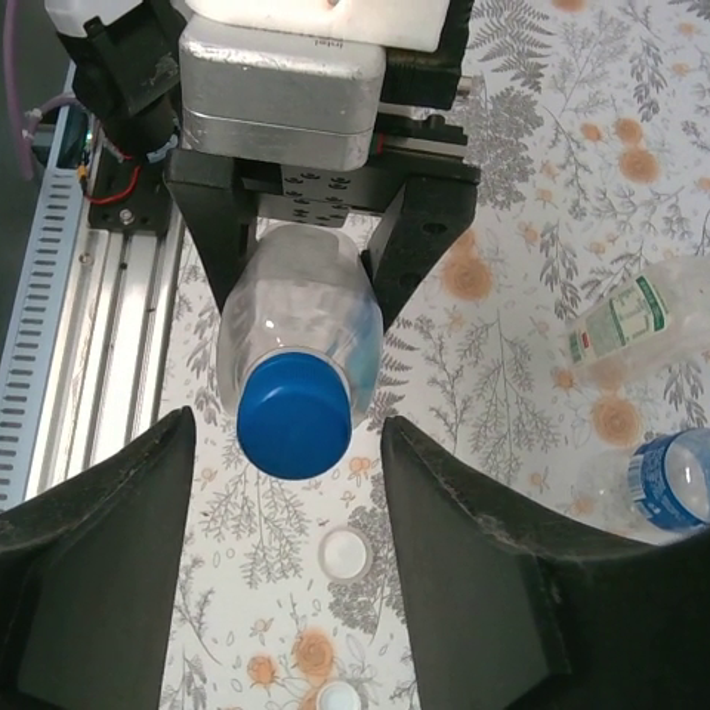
**In the camera image, is it false that the tall bottle at (x=687, y=303) isn't on the white cap at (x=345, y=555)'s right?
(A) yes (B) no**
(A)

**If a gripper meant to grasp the rightmost of the blue cap at (x=293, y=422) or the tall bottle at (x=687, y=303) in the image slipped onto the other one, which did it end up grasping?
(A) the blue cap (B) the tall bottle**
(A)

**If they were exactly equal in size, which would fill less of the frame: the tall bottle at (x=687, y=303) or the blue cap at (x=293, y=422)?
(A) the blue cap (B) the tall bottle**
(B)

**Suppose the picture is drawn on a screen starting at its bottom row. Which shows up first, the blue cap at (x=293, y=422) or the tall bottle at (x=687, y=303)?
(A) the tall bottle (B) the blue cap**
(B)

